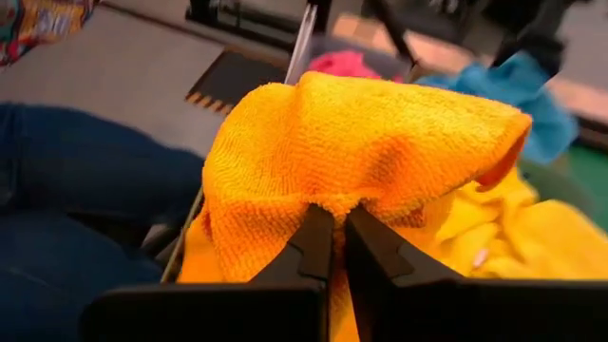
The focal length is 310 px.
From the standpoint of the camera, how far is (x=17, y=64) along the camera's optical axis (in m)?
1.667

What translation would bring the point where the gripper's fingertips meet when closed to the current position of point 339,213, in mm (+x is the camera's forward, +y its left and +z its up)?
(-12, -1, 5)

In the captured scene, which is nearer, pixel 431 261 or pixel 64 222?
pixel 431 261

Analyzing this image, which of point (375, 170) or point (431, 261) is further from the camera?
point (375, 170)

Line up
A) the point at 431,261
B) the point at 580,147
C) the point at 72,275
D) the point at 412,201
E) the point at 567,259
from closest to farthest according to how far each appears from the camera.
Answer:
the point at 431,261, the point at 412,201, the point at 567,259, the point at 72,275, the point at 580,147

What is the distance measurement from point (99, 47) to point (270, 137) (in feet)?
7.113

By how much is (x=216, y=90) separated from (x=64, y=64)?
87.1cm

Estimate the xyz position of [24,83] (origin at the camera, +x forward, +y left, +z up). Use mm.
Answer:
(1598, 1454, 458)

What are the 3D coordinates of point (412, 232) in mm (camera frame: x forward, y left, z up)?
(113, -41, -23)

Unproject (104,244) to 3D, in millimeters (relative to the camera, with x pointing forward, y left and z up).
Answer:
(490, 317, -118)

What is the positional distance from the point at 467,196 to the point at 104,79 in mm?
1914

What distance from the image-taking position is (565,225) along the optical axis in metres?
0.321

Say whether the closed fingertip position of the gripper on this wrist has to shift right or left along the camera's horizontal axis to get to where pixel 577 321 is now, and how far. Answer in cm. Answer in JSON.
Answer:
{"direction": "right", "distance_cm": 2.0}

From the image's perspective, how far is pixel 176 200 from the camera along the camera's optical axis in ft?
1.749

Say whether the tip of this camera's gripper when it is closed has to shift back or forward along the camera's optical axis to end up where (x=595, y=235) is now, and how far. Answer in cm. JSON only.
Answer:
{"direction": "forward", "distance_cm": 20.2}

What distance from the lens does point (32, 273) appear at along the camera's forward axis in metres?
0.438

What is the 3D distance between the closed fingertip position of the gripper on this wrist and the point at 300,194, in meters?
0.015

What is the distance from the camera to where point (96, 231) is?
508mm

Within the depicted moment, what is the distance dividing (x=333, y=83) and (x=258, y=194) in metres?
0.055

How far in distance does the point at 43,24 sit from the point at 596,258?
2464mm

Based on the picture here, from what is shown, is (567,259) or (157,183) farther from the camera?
(157,183)

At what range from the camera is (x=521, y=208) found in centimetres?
33.3

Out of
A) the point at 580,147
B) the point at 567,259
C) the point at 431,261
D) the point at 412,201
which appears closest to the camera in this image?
the point at 431,261

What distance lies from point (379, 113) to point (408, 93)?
0.018 metres

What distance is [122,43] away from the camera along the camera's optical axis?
184.3 cm

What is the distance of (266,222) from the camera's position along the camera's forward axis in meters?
0.106

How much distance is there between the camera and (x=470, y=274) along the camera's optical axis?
291mm
